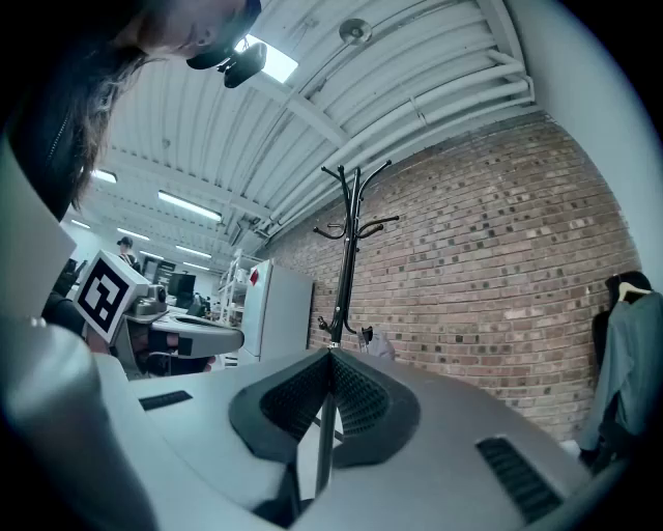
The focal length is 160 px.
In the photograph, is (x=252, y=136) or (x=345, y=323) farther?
(x=252, y=136)

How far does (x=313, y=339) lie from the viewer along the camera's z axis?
60.73 inches

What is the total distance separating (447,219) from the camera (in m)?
0.915

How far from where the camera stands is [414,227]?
42.78 inches

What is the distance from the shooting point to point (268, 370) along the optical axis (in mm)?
77

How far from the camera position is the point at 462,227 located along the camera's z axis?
32.51 inches

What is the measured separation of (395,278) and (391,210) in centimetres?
61.8

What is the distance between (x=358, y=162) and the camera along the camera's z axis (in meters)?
1.392

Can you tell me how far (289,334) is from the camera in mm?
1404

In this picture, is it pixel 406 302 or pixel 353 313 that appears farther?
pixel 353 313

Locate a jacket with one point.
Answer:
[626,348]

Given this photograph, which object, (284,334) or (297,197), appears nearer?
(284,334)

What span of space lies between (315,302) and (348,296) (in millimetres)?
1234

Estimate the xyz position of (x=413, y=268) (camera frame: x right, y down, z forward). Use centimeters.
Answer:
(57.5, 1.4, 101.7)

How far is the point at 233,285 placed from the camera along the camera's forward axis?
2184 millimetres

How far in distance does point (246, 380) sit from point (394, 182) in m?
1.674

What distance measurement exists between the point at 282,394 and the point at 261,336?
138.8 cm

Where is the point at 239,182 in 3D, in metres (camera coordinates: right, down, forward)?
(-1.464, -1.343, 2.111)
